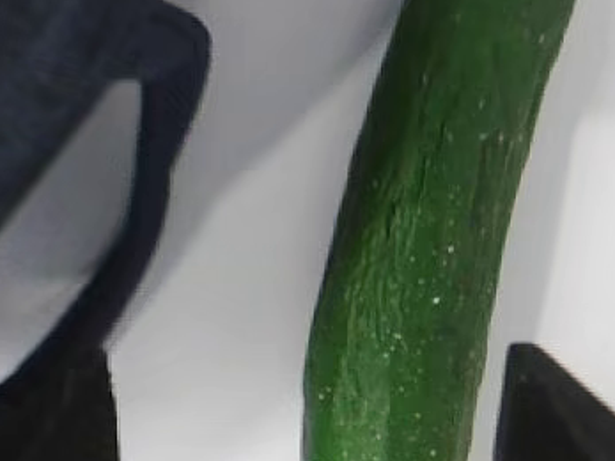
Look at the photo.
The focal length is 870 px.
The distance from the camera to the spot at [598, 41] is 26.4 cm.
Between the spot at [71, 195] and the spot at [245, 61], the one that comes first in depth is the spot at [245, 61].
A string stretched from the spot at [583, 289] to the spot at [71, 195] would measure 16.9 cm.
